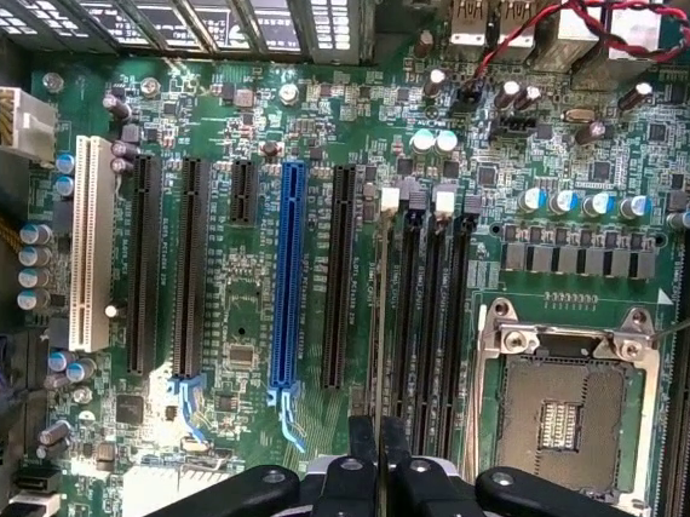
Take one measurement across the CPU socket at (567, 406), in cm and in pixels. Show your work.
Actual span ≈ 7.8 cm
Edge pixels: (468, 400), (655, 413)
Span in pixels = √((655 - 468)² + (413 - 400)²) = 187 px
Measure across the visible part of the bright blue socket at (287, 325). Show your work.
Actual span ≈ 10.7 cm
Edge pixels: (286, 437), (289, 161)
Span in pixels = √((289 - 286)² + (437 - 161)²) = 276 px
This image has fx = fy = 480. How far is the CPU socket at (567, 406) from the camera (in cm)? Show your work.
Distance = focal length × actual span / span in pixels = 480 × 7.8 / 187 = 20.0 cm
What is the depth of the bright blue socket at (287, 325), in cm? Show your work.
Distance = focal length × actual span / span in pixels = 480 × 10.7 / 276 = 18.6 cm
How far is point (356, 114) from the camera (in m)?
0.193
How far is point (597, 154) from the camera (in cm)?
19.0
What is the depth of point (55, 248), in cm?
20.0
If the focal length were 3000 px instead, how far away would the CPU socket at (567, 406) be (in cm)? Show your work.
Distance = focal length × actual span / span in pixels = 3000 × 7.8 / 187 = 125.1 cm
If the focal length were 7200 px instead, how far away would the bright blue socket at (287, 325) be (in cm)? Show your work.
Distance = focal length × actual span / span in pixels = 7200 × 10.7 / 276 = 279.1 cm
